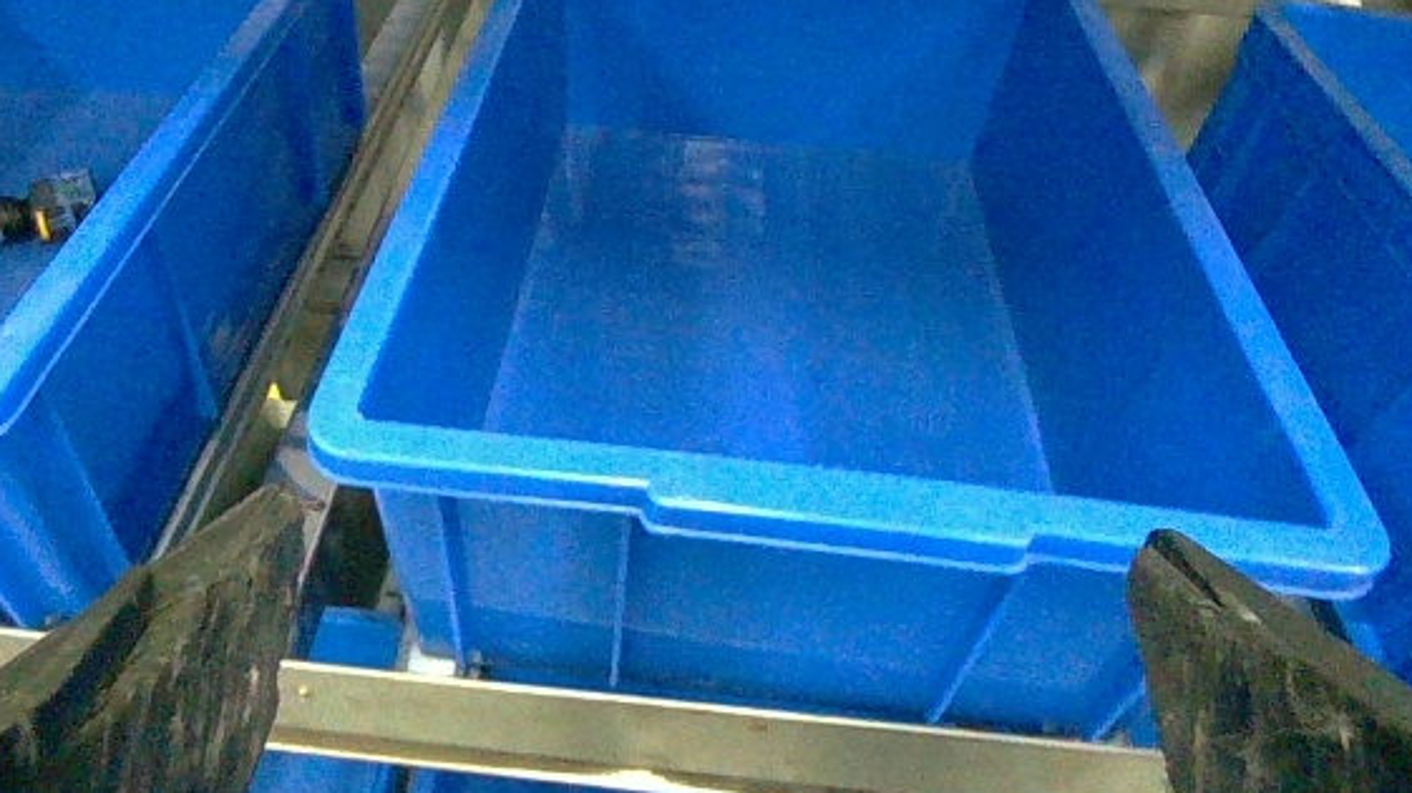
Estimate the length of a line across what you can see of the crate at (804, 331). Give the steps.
True span ≈ 35.4 cm
Edges: (370, 273), (1289, 363)
Span in the image = √((1289 − 370)² + (363 − 273)²) = 923 px
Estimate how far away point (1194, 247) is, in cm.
42.6
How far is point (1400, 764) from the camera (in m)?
0.07
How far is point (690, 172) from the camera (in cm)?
76.6
